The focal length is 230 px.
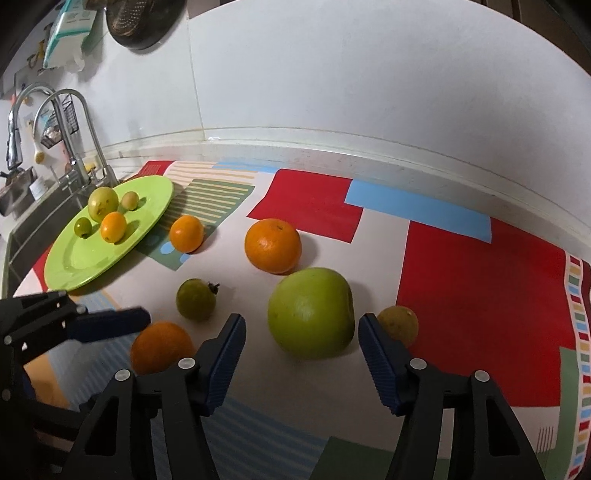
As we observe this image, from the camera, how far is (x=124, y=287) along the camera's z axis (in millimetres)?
169

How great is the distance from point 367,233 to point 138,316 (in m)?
0.19

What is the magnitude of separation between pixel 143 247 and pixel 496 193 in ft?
1.24

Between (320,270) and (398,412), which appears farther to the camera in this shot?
(320,270)

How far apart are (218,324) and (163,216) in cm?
17.1

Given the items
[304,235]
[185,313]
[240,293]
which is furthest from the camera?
[304,235]

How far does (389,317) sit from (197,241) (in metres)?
0.16

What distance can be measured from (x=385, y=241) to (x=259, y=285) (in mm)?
111

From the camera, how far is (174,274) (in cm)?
17.9

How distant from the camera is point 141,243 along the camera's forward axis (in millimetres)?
212

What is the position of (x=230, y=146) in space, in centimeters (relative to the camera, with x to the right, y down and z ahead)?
(-8.9, -13.0, 29.6)

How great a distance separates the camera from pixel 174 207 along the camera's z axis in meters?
0.26

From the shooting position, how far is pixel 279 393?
10.9cm

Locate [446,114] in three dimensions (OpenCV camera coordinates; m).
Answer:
(0.146, -0.127, 0.172)

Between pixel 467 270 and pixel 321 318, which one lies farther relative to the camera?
pixel 467 270

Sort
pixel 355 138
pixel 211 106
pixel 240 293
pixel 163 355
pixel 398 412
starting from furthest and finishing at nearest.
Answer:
pixel 211 106 → pixel 355 138 → pixel 240 293 → pixel 163 355 → pixel 398 412

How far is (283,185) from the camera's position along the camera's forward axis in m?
0.25

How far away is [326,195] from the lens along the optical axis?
0.767 ft

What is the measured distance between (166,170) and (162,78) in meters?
0.16

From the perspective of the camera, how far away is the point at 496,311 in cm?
12.5

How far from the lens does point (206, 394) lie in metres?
0.06

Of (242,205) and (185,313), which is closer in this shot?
(185,313)

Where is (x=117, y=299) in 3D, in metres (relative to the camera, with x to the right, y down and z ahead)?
(-0.159, 0.050, 0.159)
